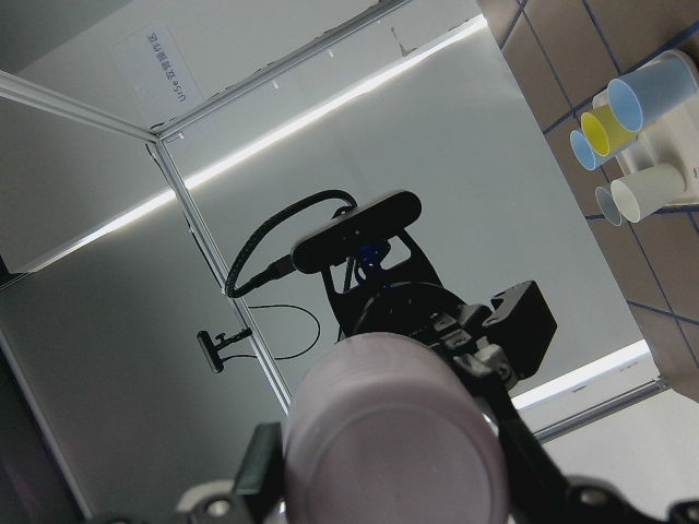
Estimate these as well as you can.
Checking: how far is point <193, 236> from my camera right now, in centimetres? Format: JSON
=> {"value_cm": 140.5}
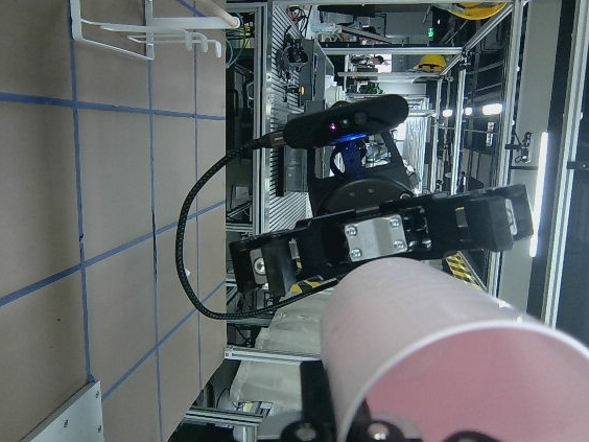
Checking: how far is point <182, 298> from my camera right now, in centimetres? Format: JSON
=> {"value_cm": 113.9}
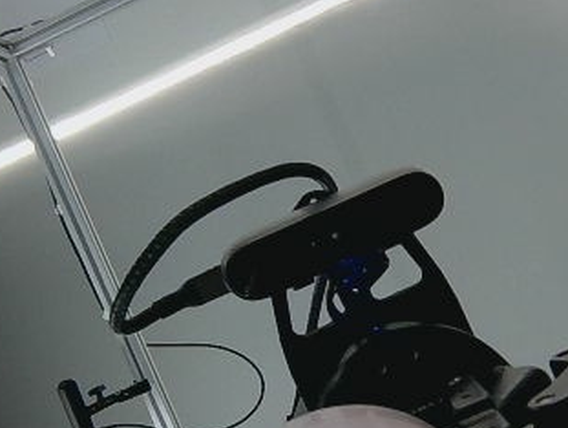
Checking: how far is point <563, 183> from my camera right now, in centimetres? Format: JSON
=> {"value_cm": 247.6}
